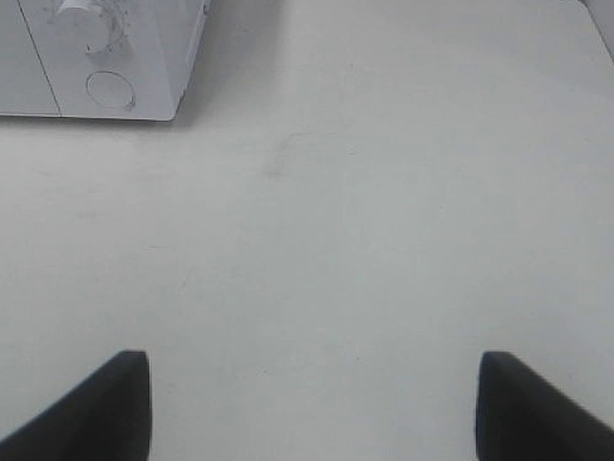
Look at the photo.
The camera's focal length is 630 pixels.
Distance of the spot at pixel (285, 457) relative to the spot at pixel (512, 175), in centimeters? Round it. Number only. 29
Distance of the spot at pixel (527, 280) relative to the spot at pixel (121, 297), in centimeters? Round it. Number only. 28
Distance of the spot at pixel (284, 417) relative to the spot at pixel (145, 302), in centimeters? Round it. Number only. 13
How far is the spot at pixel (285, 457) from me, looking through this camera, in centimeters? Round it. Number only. 35
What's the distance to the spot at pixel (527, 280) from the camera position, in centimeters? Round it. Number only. 43
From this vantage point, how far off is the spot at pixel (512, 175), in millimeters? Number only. 504
